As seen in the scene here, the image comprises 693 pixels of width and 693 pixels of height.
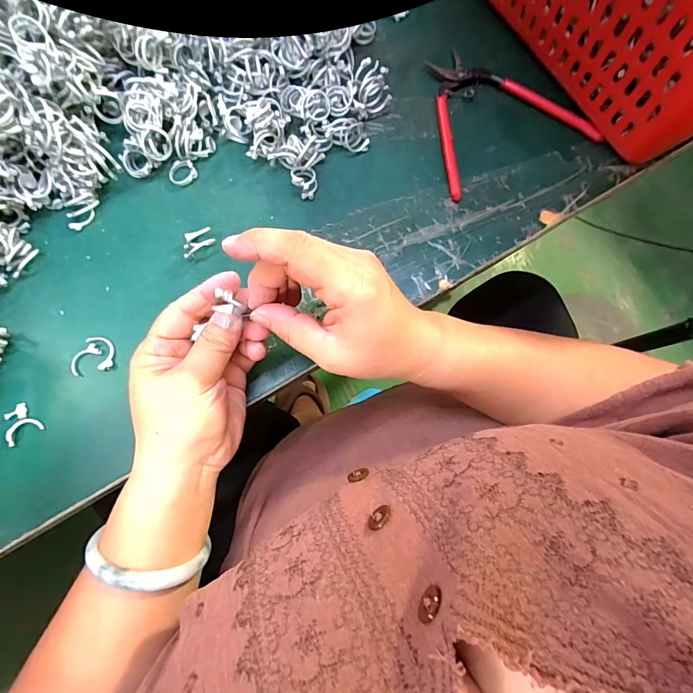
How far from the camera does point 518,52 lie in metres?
0.36

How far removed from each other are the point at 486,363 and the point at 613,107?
25.4 cm

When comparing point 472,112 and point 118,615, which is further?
point 472,112

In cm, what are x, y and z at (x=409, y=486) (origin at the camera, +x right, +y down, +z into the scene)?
(3.1, 6.8, 18.8)

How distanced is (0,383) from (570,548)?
36.4 cm

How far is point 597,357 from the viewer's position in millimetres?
261

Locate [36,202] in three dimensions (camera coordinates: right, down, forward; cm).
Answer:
(-24.1, -11.2, 29.9)

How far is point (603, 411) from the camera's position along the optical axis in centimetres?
24.2

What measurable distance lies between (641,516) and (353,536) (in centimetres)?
11.3

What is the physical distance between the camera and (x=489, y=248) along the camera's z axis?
1.045 ft

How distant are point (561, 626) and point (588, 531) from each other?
33 mm

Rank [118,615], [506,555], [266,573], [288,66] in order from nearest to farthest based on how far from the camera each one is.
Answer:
[506,555]
[266,573]
[118,615]
[288,66]

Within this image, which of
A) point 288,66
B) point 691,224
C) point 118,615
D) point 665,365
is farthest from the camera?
point 691,224

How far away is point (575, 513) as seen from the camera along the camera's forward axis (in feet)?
0.48

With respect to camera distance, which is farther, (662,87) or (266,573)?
(662,87)

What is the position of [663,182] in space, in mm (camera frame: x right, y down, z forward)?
(887, -458, 1080)

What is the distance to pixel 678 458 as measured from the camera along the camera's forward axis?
0.18m

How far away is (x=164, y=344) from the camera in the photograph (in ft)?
0.75

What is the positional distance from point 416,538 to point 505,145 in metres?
0.33

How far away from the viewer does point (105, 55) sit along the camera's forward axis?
31.9cm

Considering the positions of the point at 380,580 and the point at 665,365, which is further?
the point at 665,365

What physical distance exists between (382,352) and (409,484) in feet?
0.23

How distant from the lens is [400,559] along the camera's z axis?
15.9 centimetres
